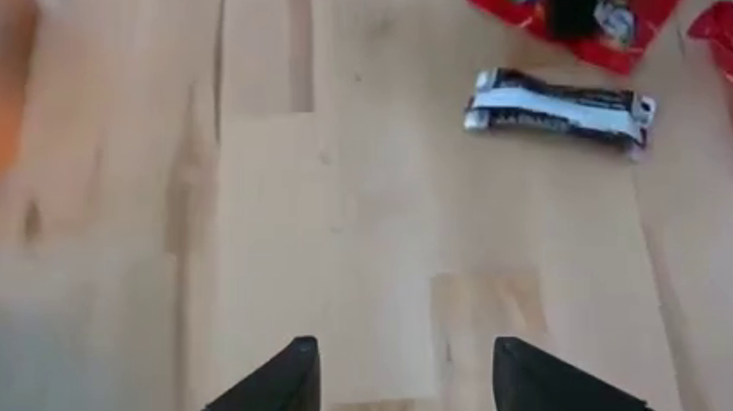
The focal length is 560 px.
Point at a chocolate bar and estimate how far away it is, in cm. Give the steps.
Pixel: (607, 116)
Opposite edges: (472, 96), (647, 127)
Size in pixels = sqrt((647 - 472)**2 + (127 - 96)**2) = 178 px
Physical size ~ 7.3 cm
Distance from the camera = focal length * physical size / size in pixels = 560 * 7.3 / 178 = 23.0 cm
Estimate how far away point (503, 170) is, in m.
0.234
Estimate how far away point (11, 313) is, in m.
0.232
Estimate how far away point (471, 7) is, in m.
0.261
